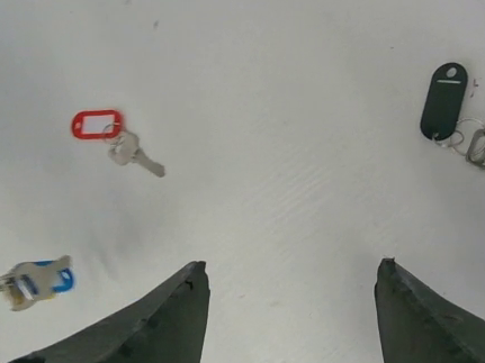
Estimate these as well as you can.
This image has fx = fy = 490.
If the black-tagged key at (448,80) were stacked directly on top of the red-tagged key at (97,124), which way would the black-tagged key at (448,80) have to shift sideways in the image: right or left?
A) right
B) left
B
For someone being photographed and looking back at this camera, is the black-tagged key at (448,80) on their left or right?
A) left
B) right
A
Someone sharing the camera's viewpoint is told to glance toward the red-tagged key at (97,124). With 12 o'clock straight ahead, should they glance nearer 3 o'clock or 9 o'clock?
A) 3 o'clock
B) 9 o'clock
B
